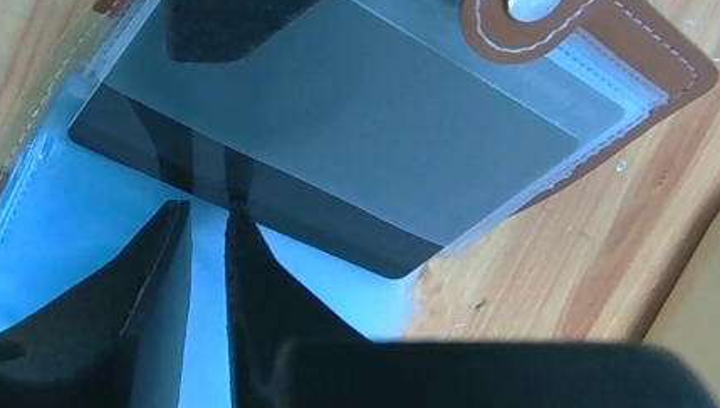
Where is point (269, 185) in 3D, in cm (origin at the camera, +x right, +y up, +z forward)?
(-1.8, 0.4, 14.2)

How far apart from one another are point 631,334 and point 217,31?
0.592 ft

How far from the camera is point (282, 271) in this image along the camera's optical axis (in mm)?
104

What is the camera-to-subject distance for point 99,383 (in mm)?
61

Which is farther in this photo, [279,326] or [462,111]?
[462,111]

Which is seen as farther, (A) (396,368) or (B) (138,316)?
(B) (138,316)

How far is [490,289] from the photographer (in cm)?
20.5

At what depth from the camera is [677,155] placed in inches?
8.37

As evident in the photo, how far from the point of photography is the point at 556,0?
0.354 feet

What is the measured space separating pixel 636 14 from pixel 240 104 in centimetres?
7.0

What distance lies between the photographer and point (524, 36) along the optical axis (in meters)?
0.110

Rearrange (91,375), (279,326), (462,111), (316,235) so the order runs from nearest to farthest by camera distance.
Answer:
(91,375) → (279,326) → (462,111) → (316,235)

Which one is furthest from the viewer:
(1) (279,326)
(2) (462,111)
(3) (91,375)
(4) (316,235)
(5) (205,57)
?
(4) (316,235)

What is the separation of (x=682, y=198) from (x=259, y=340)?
0.174 m

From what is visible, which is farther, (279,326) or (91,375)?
(279,326)

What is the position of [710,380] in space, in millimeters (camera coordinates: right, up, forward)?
(89, -45, 212)

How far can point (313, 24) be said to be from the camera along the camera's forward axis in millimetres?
116

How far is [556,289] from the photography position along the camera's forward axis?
215 millimetres

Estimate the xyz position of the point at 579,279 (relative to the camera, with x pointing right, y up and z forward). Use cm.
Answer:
(5.9, -2.0, 21.8)

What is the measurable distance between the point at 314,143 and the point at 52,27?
5.4cm

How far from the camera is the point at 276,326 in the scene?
0.273ft

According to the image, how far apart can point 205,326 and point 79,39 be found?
6.7 centimetres
